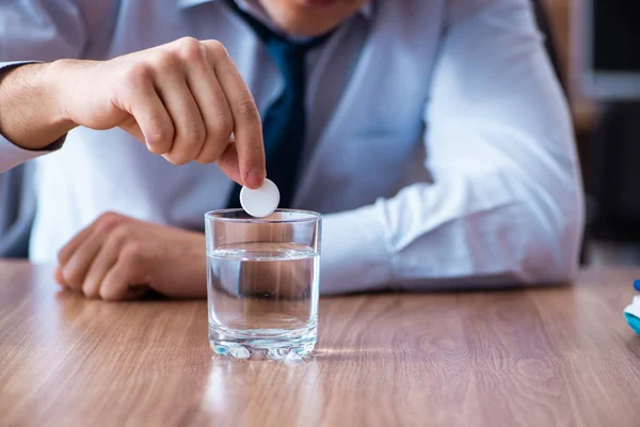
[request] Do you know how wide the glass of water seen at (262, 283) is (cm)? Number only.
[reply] 7.1
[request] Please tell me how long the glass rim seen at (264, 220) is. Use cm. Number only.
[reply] 7.6
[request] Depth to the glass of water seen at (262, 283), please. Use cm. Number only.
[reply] 76.1
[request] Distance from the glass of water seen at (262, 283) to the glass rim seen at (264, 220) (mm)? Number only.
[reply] 40
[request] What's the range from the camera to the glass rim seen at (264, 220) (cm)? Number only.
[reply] 76.8
